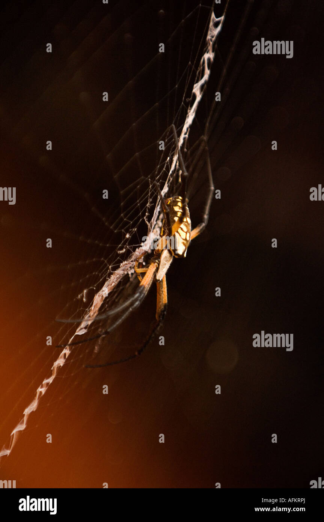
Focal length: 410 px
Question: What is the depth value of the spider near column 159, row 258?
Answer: 0.101 m

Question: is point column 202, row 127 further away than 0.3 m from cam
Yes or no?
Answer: no

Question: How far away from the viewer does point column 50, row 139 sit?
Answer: 0.103 m

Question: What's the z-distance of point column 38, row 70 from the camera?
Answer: 0.098 m

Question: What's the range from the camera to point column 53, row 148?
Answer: 0.104 m

